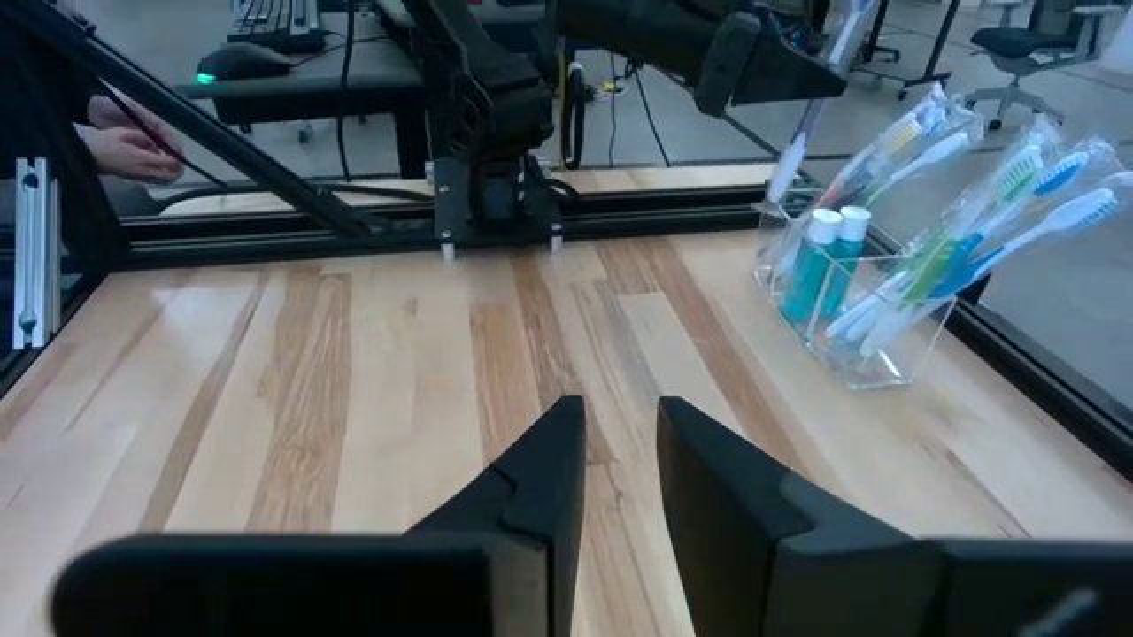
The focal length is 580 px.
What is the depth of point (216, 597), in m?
0.036
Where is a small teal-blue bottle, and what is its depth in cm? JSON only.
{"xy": [811, 259], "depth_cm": 45.8}
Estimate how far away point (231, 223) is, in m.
0.570
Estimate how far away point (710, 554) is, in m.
0.076
